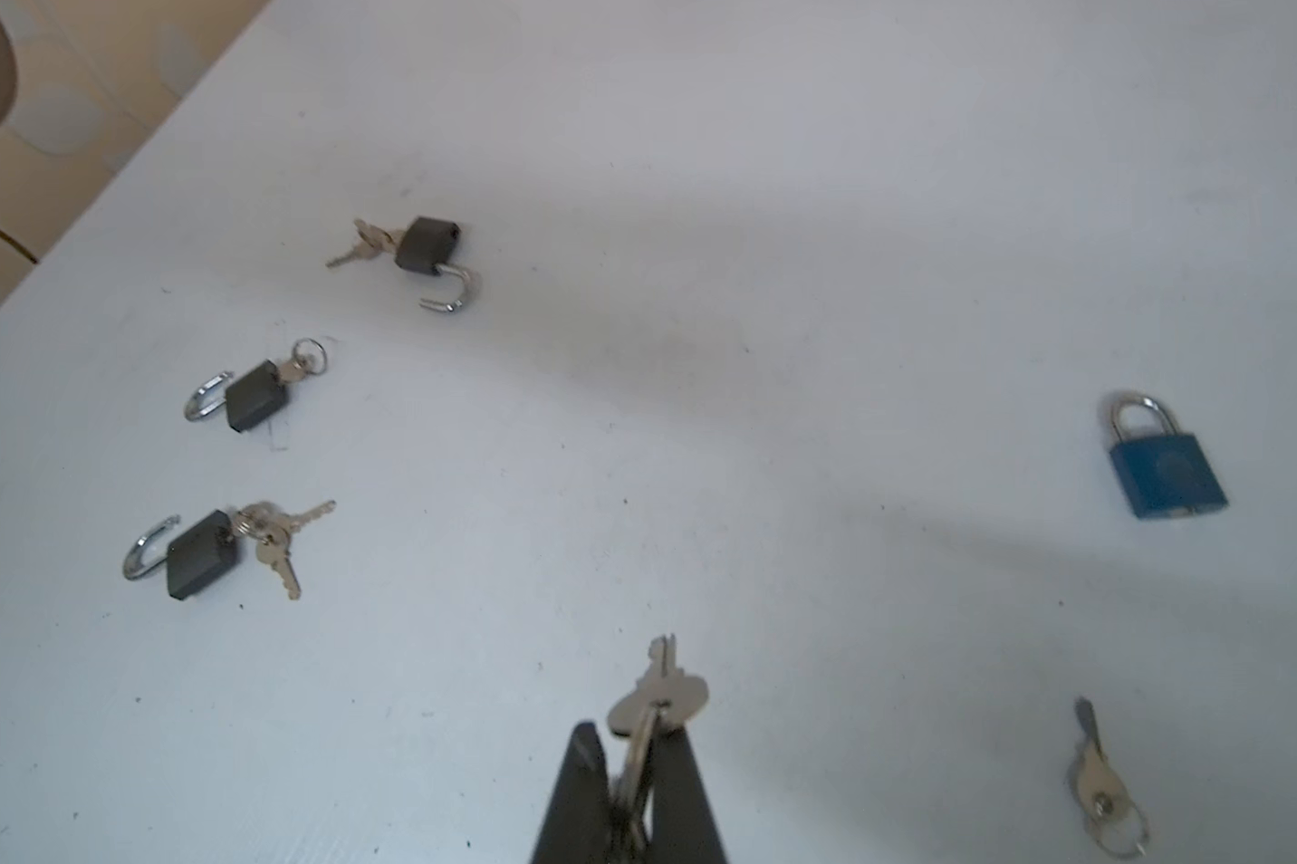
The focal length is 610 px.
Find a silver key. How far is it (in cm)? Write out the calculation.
Location: (658, 691)
Opposite edges: (636, 680), (694, 716)
Apparent size = √((694 − 636)² + (716 − 680)²) = 68 px
Physical size ≈ 1.1 cm
Distance from the camera = focal length × physical size / apparent size = 610 × 1.1 / 68 = 9.9 cm
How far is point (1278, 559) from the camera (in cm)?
19.3
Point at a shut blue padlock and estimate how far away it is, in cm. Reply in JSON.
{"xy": [1165, 474], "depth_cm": 20.3}
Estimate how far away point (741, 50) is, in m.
0.377
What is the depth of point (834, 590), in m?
0.223
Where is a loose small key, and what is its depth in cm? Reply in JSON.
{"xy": [1100, 783], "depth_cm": 17.9}
